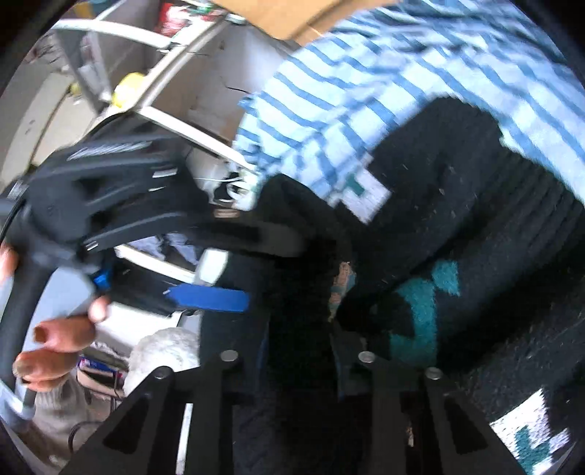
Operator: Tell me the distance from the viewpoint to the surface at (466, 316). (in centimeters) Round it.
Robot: 8 cm.
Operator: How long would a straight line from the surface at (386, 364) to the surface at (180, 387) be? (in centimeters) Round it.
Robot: 8 cm.
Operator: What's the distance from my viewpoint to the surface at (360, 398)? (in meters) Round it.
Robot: 0.06 m.
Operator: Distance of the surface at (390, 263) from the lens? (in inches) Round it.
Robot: 5 in.
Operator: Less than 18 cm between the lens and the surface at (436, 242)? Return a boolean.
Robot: True
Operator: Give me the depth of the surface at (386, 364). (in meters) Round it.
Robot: 0.07 m.
